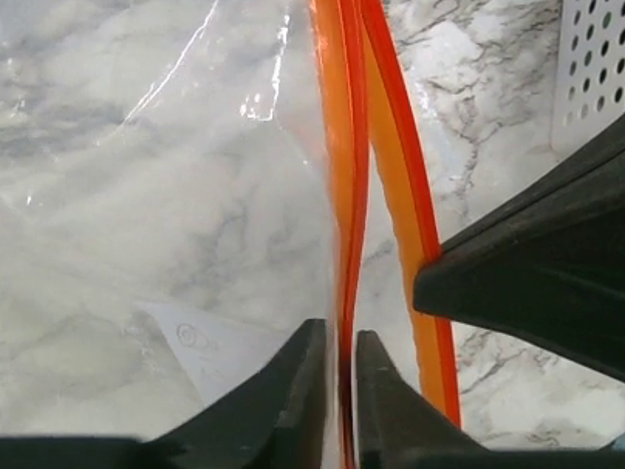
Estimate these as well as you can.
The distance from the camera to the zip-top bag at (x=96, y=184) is 0.317 m.
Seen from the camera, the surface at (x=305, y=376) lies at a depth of 0.110 m.
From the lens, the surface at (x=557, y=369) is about 0.351 m away.
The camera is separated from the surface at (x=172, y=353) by 0.316 m.
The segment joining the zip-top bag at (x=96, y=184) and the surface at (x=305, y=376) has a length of 0.238 m.
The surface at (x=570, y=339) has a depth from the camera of 0.149 m.
